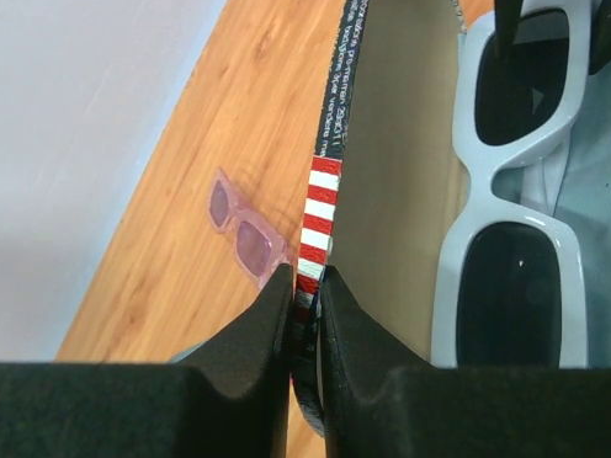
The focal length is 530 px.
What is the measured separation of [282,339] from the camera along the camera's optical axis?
0.319ft

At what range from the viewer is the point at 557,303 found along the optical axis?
14.1cm

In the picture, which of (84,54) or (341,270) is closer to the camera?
(341,270)

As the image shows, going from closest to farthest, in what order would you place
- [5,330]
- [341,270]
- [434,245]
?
[341,270]
[434,245]
[5,330]

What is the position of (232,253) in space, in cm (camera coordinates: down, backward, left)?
(2.0, -46.0, 6.3)

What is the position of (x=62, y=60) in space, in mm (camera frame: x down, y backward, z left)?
(-194, -606, 281)

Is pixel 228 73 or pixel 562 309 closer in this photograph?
pixel 562 309

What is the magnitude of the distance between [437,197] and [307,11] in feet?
1.284

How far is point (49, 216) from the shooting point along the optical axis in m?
0.652

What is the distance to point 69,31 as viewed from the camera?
0.601 metres

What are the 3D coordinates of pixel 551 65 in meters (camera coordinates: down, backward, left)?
(-0.051, -0.163, -0.077)

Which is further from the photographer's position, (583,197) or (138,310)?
(138,310)

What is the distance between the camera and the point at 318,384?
12.1cm

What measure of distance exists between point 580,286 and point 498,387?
11.9 cm

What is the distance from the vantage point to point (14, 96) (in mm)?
593

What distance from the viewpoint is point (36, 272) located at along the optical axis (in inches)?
26.15

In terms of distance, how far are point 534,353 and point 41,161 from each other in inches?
24.51

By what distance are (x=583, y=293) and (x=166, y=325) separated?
0.422m

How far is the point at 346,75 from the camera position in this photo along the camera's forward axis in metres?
0.146

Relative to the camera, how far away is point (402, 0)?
165 millimetres

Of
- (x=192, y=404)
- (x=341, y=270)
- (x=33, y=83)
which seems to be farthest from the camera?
(x=33, y=83)

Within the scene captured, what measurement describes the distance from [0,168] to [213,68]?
0.271 meters

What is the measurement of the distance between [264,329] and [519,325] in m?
0.084
